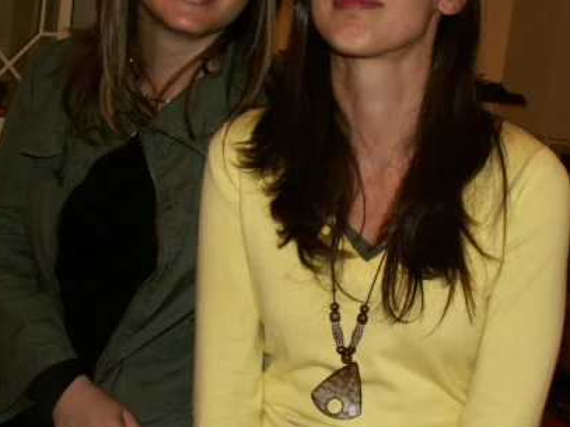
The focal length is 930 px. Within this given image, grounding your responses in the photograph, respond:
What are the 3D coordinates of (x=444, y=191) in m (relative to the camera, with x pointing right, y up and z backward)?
(0.22, 0.03, -1.29)

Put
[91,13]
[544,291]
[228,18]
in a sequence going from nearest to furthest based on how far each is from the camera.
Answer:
[544,291]
[228,18]
[91,13]

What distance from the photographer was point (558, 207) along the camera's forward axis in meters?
1.24

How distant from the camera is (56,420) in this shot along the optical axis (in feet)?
4.35

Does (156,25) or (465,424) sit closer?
(465,424)

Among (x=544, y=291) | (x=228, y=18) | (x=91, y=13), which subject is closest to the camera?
(x=544, y=291)

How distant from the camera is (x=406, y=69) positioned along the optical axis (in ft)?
4.51

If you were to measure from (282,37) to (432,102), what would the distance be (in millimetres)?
1992

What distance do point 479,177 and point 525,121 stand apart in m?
3.32

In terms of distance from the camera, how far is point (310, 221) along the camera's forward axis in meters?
1.29

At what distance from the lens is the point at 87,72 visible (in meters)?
1.49

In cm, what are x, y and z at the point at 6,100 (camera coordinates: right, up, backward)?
(-89, 37, -305)

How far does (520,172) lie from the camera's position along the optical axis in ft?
4.12

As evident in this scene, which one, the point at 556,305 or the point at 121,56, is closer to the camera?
the point at 556,305

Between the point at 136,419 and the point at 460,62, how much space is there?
0.71m

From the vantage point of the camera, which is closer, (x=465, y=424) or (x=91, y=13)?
(x=465, y=424)

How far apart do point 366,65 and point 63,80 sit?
1.65ft

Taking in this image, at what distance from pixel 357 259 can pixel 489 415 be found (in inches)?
10.7

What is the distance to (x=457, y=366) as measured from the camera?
1.26m

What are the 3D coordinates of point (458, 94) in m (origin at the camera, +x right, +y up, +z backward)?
(0.26, 0.18, -1.38)

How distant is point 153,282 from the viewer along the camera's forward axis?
1360mm

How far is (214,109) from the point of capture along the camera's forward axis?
4.66ft

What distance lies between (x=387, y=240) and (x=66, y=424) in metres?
0.51
